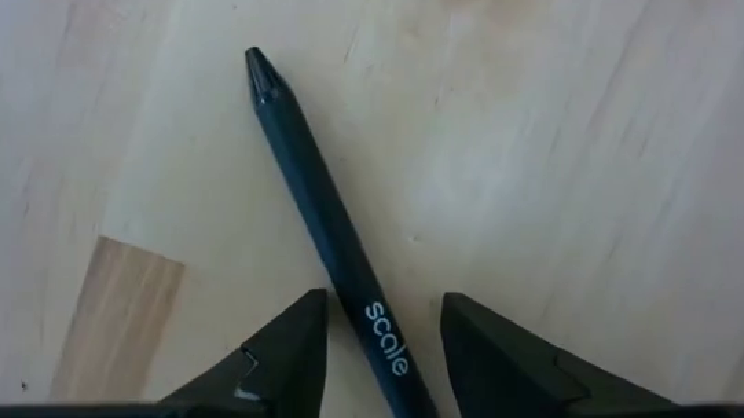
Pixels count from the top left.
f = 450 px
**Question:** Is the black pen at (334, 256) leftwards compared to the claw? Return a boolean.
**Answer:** true

